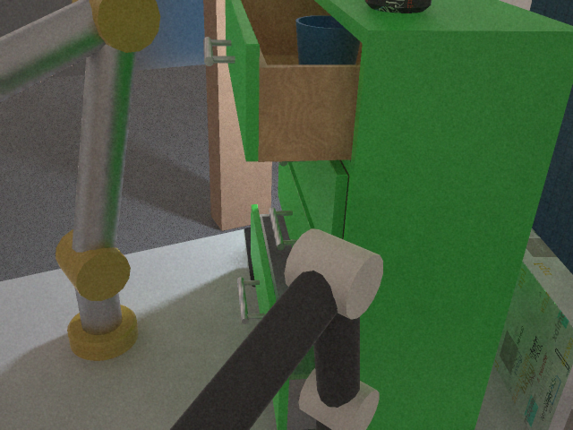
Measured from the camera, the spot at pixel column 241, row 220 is 9.0 feet away.
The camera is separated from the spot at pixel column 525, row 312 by 2.6 feet.
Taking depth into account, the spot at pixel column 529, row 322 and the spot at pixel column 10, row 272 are 7.2 feet apart.
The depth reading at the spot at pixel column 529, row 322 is 2.5 feet.
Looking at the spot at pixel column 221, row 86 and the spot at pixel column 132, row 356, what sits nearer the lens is the spot at pixel column 132, row 356.
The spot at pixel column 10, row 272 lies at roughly 7.8 feet from the camera.
